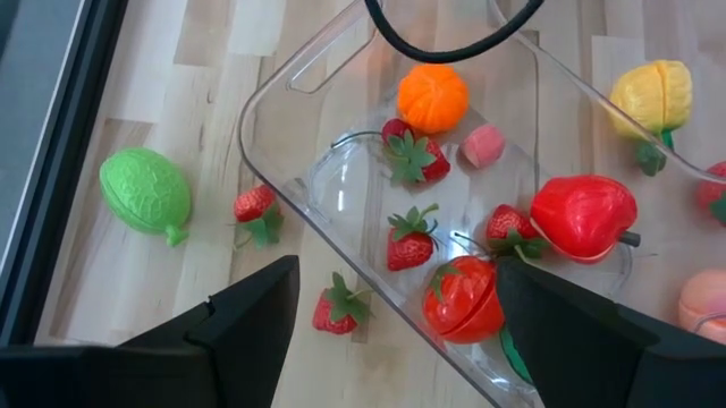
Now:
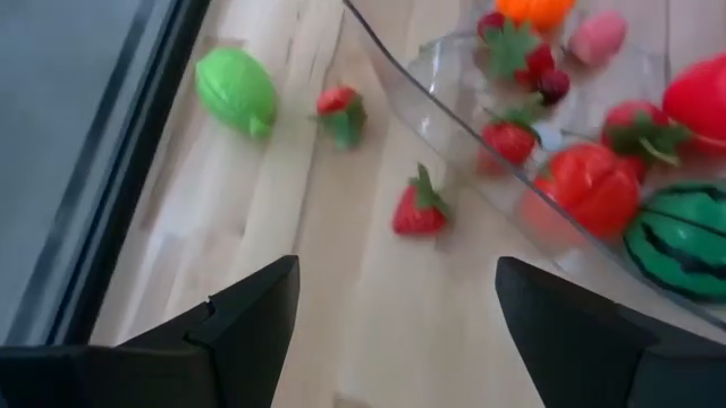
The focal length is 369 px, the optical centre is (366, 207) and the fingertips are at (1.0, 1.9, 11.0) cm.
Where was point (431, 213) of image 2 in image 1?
[345, 320]
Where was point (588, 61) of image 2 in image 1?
[476, 164]
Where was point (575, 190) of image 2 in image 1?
[459, 310]
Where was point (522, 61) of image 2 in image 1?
[420, 174]
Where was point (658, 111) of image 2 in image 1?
[527, 219]
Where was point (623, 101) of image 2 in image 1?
[502, 207]
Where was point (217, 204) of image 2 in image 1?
[135, 308]
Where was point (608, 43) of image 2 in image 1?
[491, 154]
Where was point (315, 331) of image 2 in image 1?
out of view
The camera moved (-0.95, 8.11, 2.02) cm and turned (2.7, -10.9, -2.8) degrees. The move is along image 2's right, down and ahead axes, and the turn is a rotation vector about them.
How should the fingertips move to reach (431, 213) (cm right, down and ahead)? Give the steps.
Match in image 1: (345, 320)
Lens distortion: small
With the camera's turn undone = (345, 320) rotated by (-2.7, 10.9, 2.8) degrees = (410, 341)
Parallax in y = 341 − 213 = 128 px
Pixels from centre = 341 − 207 = 134 px
Depth = (focal length × move down − pixels from centre × move ahead) / parallax = (369 × 8.11 − 134 × 2.02) / 128 = (2992.59 − 270.68) / 128 = 2721.91 / 128 = 21.3 cm
Right of the camera = (x − centre x) × depth / focal length = (431 − 366) × 21.3 / 369 = 3.8 cm
Down from the camera = (y − centre y) × depth / focal length = (213 − 207) × 21.3 / 369 = 0.3 cm
From the fingertips = (right, down, depth) − fingertips = (3.8, 0.3, 21.3) − (1.0, 1.9, 11.0) = (2.8, -1.6, 10.3) cm
Between the fingers? no
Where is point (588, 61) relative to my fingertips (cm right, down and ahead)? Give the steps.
Match in image 1: (476, 164)
Lens distortion: small
With the camera's turn undone = (476, 164) rotated by (-2.7, 10.9, 2.8) degrees = (559, 186)
Parallax in y = 186 − 61 = 125 px
Pixels from centre = 186 − 207 = -21 px
Depth = (focal length × move down − pixels from centre × move ahead) / parallax = (369 × 8.11 − (-21) × 2.02) / 125 = (2992.59 − (-42.42)) / 125 = 3035.01 / 125 = 24.3 cm
Right of the camera ≈ 14.9 cm
Down from the camera ≈ -9.7 cm
From the fingertips = (right, down, depth) − fingertips = (14.9, -9.7, 24.3) − (1.0, 1.9, 11.0) = (13.9, -11.6, 13.3) cm
Between the fingers? no
